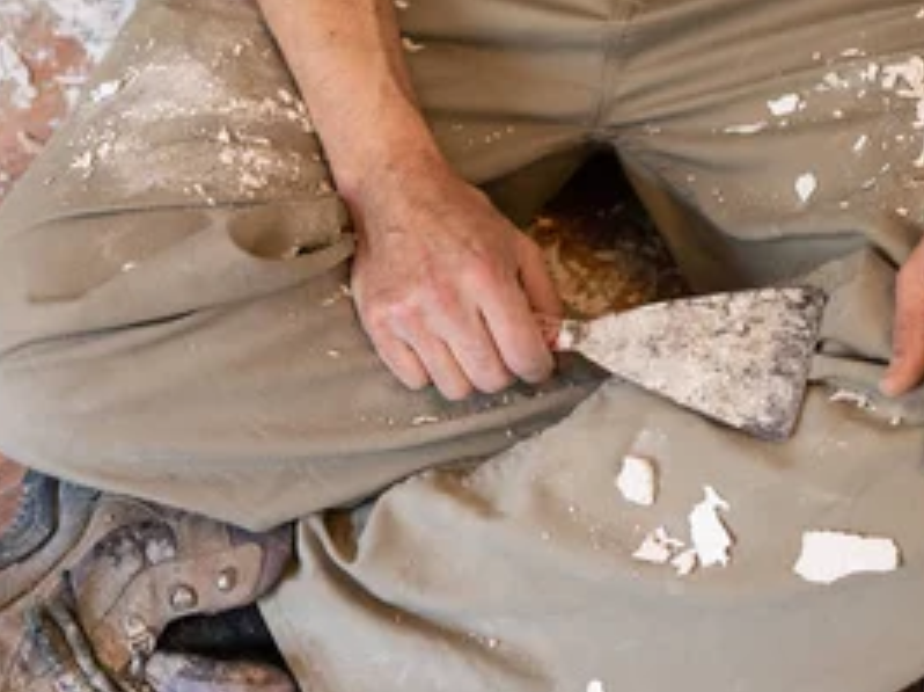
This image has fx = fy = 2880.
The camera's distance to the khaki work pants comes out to 1.5 meters.
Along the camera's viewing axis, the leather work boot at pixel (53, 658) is 1.5 meters out.
